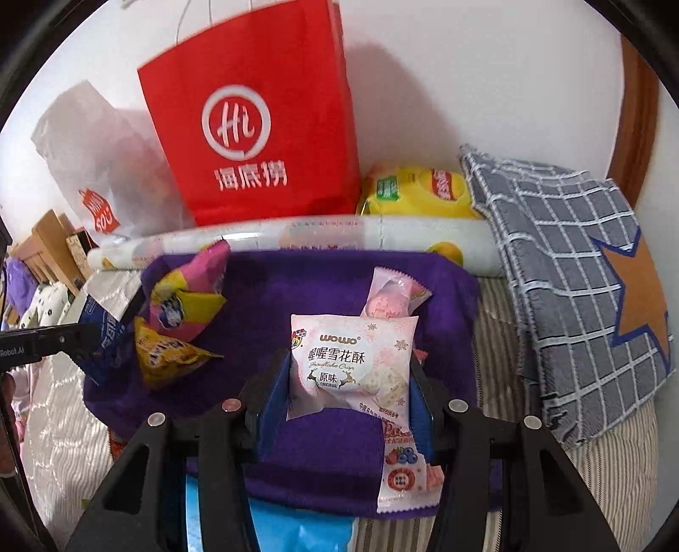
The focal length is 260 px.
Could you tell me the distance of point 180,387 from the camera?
189 millimetres

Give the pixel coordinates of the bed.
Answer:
[594,476]

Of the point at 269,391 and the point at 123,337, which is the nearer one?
the point at 269,391

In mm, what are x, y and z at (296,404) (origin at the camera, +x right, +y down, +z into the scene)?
(-21, 50, 105)

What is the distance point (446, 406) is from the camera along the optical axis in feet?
0.25

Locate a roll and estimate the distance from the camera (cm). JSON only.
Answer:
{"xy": [297, 238], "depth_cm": 24.6}

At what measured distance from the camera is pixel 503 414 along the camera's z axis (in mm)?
160

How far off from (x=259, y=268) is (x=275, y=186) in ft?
0.30

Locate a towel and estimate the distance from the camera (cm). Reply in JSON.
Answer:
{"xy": [306, 289], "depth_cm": 24.9}

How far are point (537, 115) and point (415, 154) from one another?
206mm

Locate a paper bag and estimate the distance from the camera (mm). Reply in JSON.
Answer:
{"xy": [255, 119], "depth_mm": 204}

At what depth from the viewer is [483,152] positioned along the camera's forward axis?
0.30 meters

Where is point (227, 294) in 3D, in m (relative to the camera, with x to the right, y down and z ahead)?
(-0.123, 0.005, 0.255)

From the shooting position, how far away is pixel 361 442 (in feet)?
0.51

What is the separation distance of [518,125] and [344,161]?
27.0 cm

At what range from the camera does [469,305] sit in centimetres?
20.7

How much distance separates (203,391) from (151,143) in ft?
1.18

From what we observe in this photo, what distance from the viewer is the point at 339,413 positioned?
0.17 meters

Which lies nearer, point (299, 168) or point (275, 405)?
point (275, 405)

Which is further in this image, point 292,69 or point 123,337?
point 123,337

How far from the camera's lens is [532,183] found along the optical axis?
23.6 cm
